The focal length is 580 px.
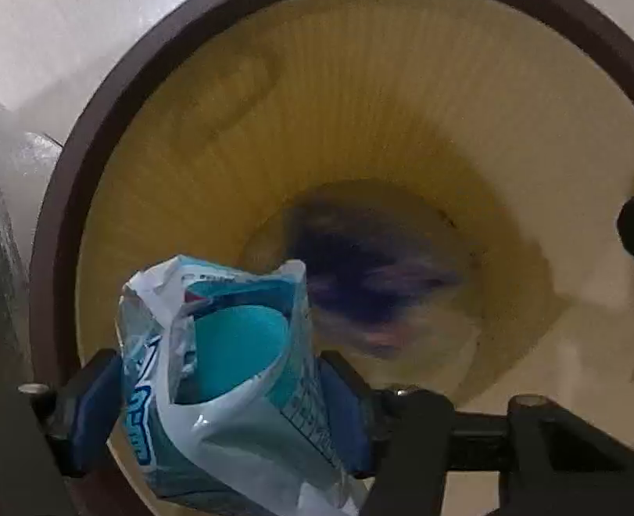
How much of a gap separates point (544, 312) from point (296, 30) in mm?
193

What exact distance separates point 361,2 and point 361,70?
0.05 m

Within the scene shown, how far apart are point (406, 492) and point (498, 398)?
0.28 meters

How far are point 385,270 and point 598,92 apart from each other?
0.672 feet

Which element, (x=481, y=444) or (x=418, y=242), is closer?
(x=481, y=444)

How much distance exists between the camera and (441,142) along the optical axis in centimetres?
30.7

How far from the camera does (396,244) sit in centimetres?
37.6

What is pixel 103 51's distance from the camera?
27.21 inches

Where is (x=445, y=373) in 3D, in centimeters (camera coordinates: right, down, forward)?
(8.8, 7.8, 38.5)

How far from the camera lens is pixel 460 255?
1.220 ft

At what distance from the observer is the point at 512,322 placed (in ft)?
1.11

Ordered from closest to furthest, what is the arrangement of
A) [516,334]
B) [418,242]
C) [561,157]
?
[561,157]
[516,334]
[418,242]

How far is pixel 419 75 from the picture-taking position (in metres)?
0.26

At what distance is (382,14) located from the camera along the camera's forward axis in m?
0.22

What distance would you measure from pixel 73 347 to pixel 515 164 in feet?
0.71

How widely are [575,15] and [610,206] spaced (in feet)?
0.27

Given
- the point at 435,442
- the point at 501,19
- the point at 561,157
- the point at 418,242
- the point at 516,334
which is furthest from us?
the point at 418,242

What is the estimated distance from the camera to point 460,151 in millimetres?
306

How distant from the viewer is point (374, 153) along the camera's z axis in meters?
0.34

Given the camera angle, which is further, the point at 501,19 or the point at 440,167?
the point at 440,167

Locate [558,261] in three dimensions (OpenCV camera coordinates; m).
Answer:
(0.124, 0.003, 0.280)

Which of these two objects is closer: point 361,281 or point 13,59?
point 361,281

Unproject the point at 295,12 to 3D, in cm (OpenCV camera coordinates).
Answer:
(-0.6, -9.3, 21.0)
